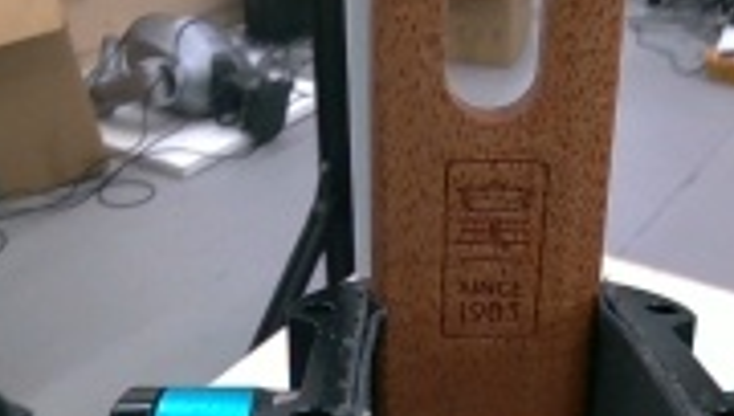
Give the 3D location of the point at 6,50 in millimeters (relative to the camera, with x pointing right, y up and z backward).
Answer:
(-830, 356, -2121)

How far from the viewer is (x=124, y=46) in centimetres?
265.9

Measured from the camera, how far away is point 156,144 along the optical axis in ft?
8.211

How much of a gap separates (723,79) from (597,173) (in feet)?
10.282

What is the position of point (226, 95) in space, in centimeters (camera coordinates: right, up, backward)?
(-39.7, 31.2, -258.7)

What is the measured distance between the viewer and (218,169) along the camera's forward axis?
7.947 ft

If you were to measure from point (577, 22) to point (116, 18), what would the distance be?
10.193ft

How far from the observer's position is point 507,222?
92 millimetres

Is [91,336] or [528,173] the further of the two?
[91,336]

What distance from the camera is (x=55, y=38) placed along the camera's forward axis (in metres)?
2.179

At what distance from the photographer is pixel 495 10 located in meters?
3.018

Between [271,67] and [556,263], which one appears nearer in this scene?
[556,263]

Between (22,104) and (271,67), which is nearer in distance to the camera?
(22,104)

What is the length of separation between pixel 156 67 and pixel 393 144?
8.396ft

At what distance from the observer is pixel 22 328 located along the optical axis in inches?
69.69

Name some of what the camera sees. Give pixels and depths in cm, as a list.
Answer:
- handle [491, 234]: 9.2 cm

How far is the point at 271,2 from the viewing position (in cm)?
322.5

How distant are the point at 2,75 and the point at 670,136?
1784 mm
